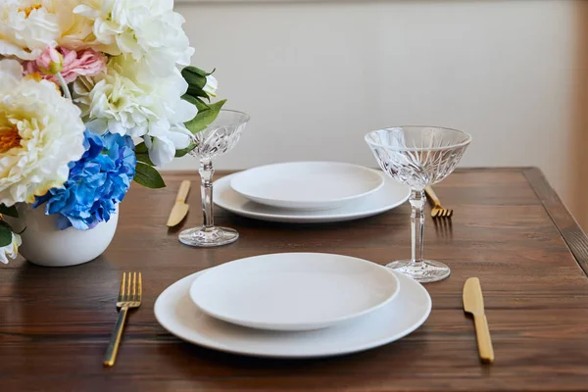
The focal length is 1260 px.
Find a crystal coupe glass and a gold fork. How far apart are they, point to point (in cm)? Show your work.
Crystal coupe glass: at (418, 173), depth ≈ 133.2 cm
Gold fork: at (124, 305), depth ≈ 127.8 cm
Offset across the image ≈ 33.3 cm
Depth offset = 133.2 − 127.8 = 5.4 cm
Total distance = √(offset across the image² + depth offset²) = √(33.3² + 5.4²) = 33.7 cm
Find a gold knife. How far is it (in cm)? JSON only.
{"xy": [478, 317], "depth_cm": 121.8}
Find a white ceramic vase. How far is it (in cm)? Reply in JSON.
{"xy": [59, 240], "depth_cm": 139.5}
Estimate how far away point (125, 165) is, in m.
1.317
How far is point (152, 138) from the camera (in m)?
1.358
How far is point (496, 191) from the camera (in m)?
1.707
